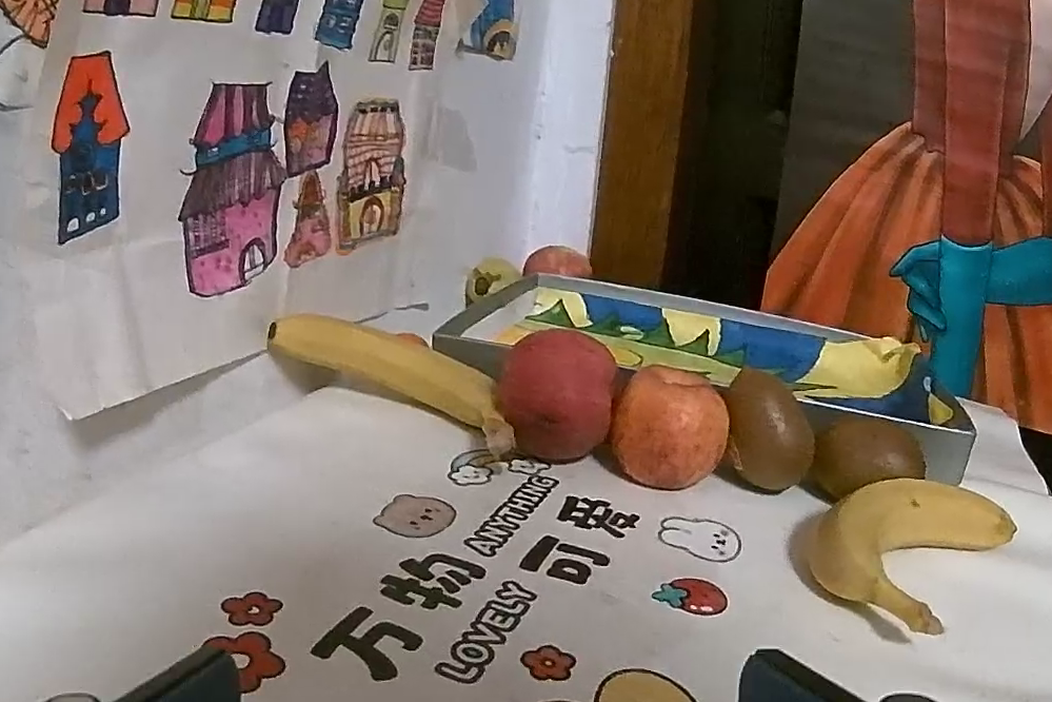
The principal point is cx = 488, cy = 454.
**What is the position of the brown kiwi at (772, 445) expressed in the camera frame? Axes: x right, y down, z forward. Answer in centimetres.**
(14.9, -1.2, 39.3)

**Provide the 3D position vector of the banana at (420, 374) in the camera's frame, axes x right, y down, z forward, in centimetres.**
(-4.1, -5.5, 45.7)

